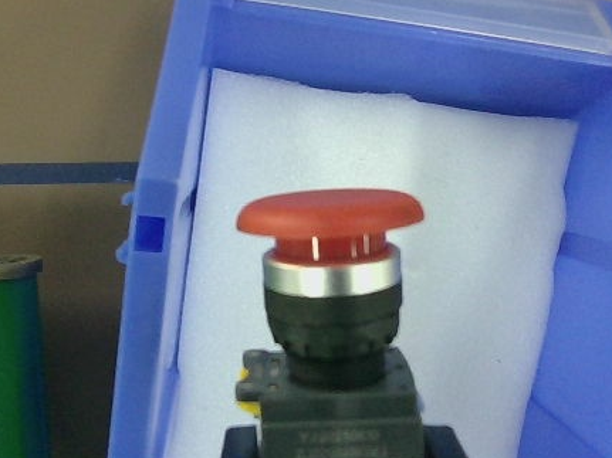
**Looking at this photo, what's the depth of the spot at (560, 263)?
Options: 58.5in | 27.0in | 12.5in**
12.5in

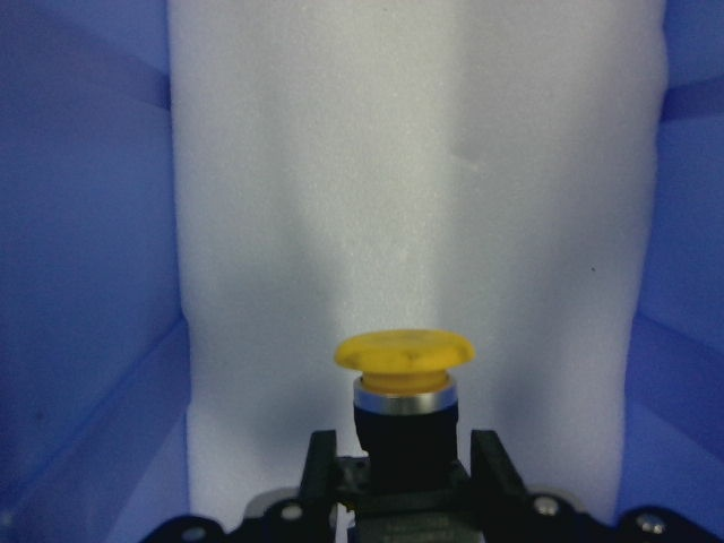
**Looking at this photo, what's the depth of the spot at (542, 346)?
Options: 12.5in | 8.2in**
8.2in

